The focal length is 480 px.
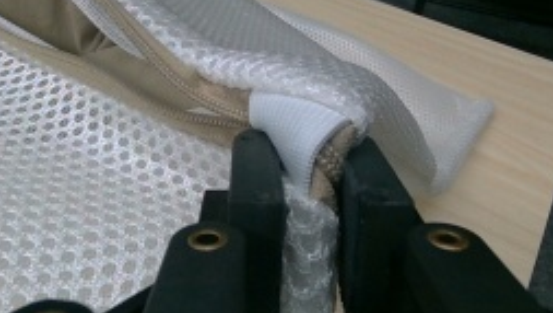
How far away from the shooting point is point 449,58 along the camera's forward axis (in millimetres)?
438

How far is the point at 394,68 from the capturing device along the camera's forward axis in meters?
0.409

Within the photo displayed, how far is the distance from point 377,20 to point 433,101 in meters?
0.115

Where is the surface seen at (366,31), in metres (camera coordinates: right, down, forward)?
(0.086, -0.120, 0.455)

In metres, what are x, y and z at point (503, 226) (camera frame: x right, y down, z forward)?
(0.168, 0.051, 0.360)

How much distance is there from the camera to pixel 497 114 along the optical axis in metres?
0.407

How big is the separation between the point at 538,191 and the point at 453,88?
0.353 ft

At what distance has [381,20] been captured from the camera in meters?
0.462

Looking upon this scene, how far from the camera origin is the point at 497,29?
127.0 cm

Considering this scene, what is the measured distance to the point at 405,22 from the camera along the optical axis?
1.512 ft

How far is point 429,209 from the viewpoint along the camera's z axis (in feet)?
1.203

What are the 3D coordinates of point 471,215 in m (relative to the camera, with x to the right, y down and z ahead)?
(0.146, 0.044, 0.365)

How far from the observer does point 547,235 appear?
100.2 centimetres

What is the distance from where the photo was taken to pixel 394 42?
447mm
